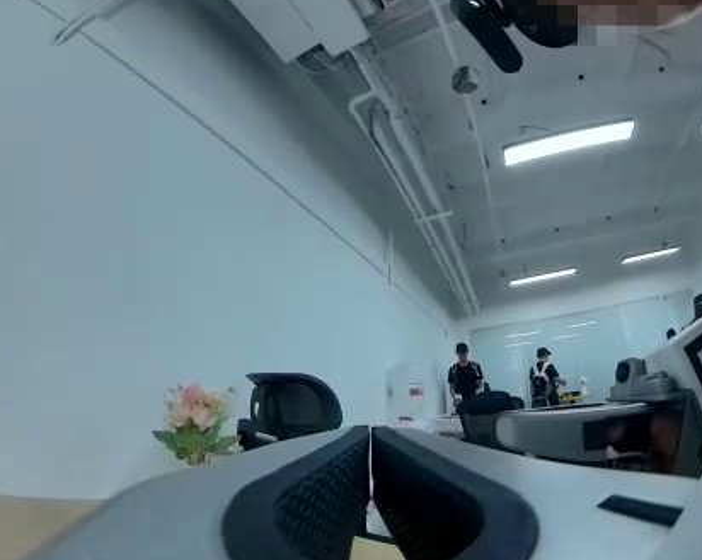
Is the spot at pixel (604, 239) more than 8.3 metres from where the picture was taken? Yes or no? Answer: No
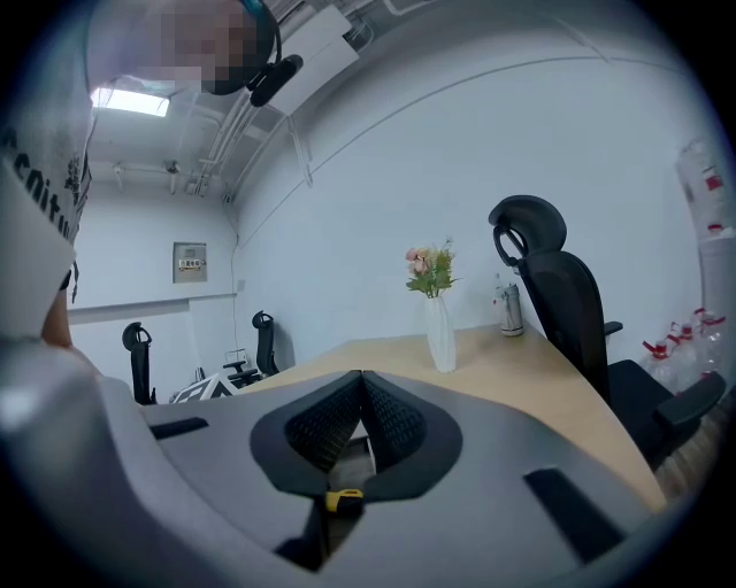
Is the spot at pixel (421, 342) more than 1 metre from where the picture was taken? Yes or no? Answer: No
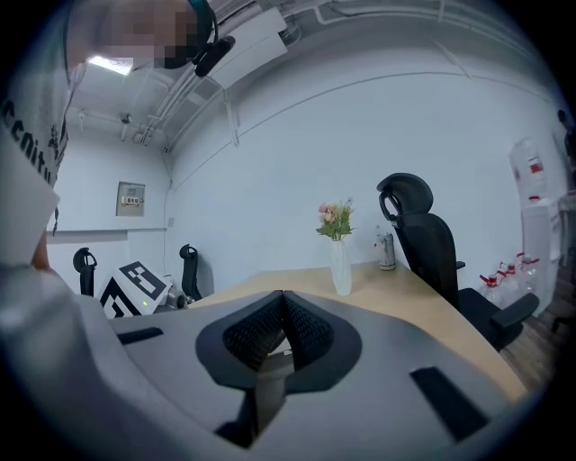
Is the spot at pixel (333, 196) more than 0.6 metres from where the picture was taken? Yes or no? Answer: Yes
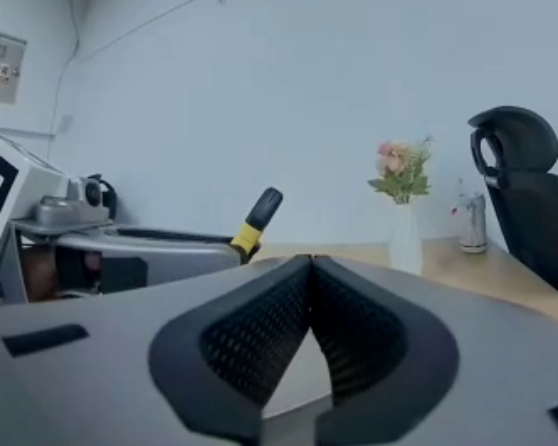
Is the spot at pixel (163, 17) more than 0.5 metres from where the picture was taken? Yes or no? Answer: Yes
